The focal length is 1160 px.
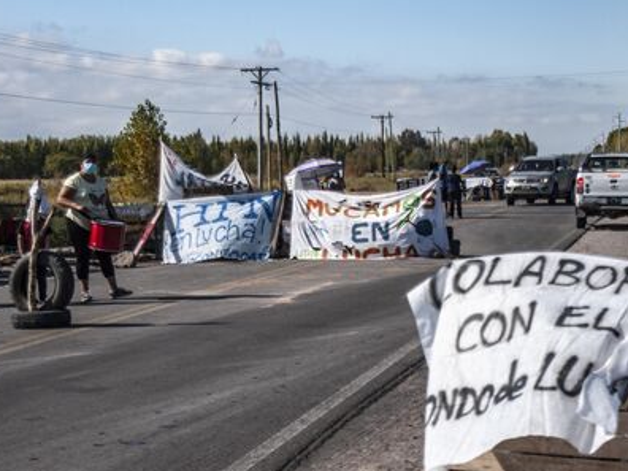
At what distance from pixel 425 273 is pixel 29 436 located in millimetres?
11639

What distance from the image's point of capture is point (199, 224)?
2376cm

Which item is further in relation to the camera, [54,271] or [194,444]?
[54,271]

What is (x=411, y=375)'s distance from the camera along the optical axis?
940cm

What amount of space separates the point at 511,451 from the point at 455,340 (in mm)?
607

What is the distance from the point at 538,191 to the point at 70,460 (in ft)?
132

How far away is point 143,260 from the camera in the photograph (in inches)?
950

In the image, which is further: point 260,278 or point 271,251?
point 271,251

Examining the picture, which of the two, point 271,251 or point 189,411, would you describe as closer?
point 189,411

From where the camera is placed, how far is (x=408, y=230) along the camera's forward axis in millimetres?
22294

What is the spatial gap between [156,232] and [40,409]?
51.9ft

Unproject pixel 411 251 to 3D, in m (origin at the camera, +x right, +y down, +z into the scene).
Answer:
(1.88, 0.31, 22.26)

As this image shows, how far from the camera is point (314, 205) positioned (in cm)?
2358

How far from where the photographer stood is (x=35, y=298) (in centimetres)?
1350

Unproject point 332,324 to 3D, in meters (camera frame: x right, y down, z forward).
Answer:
(0.20, 0.98, 12.75)

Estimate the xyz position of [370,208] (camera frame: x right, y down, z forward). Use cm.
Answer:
(111, -53, 2282)

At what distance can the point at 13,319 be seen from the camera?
13.2 m

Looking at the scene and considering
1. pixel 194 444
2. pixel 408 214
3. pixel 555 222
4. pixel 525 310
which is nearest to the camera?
pixel 525 310

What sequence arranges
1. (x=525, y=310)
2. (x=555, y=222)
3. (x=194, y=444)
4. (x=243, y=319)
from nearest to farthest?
(x=525, y=310)
(x=194, y=444)
(x=243, y=319)
(x=555, y=222)

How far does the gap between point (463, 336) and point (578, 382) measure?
584mm

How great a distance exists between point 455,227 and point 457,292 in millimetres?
26152

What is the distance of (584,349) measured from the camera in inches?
200

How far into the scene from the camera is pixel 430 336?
5.57 m
